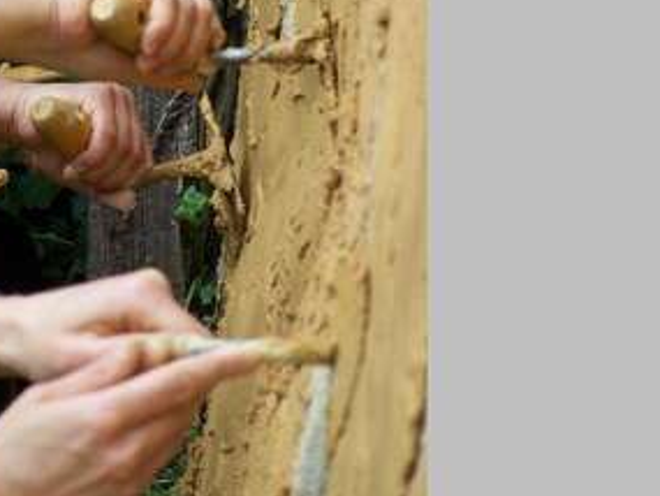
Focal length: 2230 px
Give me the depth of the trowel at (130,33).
5.0 ft

